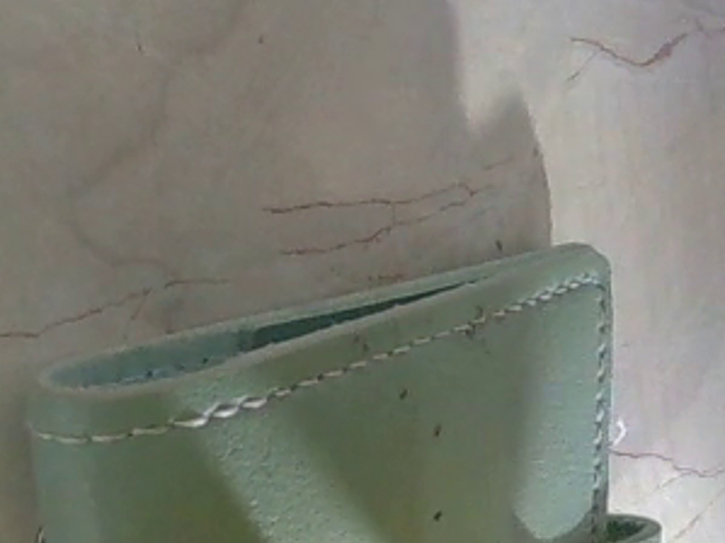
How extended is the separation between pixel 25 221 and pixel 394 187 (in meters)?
0.043

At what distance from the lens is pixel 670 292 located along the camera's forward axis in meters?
0.153

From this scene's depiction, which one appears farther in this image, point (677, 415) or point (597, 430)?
point (677, 415)

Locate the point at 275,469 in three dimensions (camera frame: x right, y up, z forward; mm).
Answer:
(-7, -17, 79)

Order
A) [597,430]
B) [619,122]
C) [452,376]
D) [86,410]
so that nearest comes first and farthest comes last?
[86,410] → [452,376] → [597,430] → [619,122]

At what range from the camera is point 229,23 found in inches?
3.49

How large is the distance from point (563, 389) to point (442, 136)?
32 mm

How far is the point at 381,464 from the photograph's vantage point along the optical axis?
8.8 centimetres

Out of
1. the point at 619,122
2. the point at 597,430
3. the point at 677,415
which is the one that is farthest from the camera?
the point at 677,415

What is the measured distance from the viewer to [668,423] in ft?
0.518

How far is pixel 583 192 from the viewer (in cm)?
13.2

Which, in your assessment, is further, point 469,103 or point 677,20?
point 677,20

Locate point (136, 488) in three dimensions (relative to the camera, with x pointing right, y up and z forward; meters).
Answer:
(-0.017, -0.017, 0.071)

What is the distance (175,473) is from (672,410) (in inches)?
4.29

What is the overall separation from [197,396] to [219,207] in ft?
0.074

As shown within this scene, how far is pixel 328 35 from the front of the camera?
9.7cm

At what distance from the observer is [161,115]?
0.084 m

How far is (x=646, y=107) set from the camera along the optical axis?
0.141 meters

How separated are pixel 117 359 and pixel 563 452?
5.5 cm

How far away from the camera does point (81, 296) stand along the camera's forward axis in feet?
0.263

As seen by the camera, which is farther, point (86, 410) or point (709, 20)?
point (709, 20)

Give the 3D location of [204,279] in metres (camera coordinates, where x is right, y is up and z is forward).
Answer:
(-0.015, -0.001, 0.089)
